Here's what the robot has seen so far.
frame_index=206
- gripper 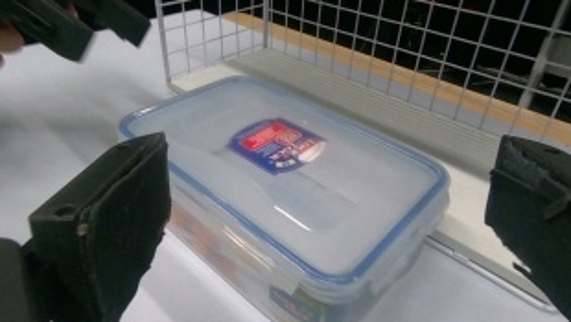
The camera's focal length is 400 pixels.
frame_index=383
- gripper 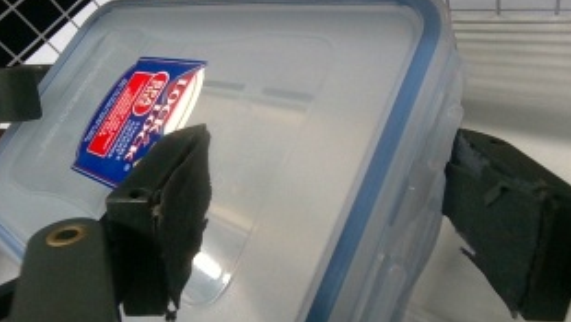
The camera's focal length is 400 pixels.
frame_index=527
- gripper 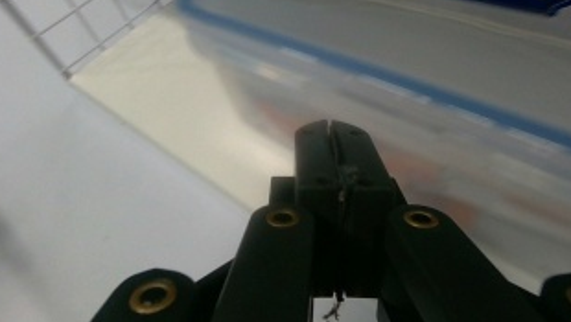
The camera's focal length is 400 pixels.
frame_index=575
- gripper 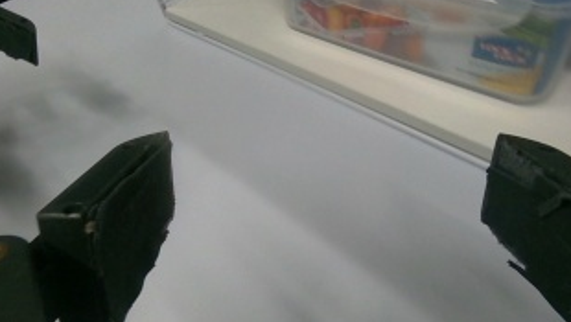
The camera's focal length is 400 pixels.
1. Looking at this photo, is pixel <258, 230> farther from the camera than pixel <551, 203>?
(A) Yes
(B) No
A
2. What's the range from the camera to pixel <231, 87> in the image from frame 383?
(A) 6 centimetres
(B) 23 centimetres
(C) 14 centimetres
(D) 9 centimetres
C
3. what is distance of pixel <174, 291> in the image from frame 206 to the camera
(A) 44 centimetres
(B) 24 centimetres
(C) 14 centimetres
B
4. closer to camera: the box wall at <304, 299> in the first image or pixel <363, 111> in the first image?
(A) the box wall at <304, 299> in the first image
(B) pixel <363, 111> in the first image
A
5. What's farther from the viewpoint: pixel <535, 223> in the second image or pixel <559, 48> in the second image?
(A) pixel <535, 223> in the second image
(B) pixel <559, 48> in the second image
B
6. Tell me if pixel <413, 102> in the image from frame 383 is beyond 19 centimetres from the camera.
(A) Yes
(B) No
B
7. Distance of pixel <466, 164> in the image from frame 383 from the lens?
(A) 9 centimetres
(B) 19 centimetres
A
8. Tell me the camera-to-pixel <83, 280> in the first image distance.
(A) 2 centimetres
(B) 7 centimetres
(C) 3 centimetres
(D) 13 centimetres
B
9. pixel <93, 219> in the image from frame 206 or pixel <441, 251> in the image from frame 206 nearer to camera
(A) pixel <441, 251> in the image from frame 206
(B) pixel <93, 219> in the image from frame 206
B
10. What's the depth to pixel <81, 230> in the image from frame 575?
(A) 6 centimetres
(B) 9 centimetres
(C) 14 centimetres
A
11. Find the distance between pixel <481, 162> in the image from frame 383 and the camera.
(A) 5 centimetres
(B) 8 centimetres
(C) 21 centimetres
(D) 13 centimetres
B
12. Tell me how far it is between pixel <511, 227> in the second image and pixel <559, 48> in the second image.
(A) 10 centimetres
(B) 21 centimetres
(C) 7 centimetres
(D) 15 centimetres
D
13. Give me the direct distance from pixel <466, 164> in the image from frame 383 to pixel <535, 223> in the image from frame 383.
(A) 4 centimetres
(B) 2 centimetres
B
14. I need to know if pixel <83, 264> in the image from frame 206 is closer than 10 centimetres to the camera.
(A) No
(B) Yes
B
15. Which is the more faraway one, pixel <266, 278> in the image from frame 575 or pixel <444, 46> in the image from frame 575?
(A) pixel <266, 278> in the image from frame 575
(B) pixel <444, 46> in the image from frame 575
B
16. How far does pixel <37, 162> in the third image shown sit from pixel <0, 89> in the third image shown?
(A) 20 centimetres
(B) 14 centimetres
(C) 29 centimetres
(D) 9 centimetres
D
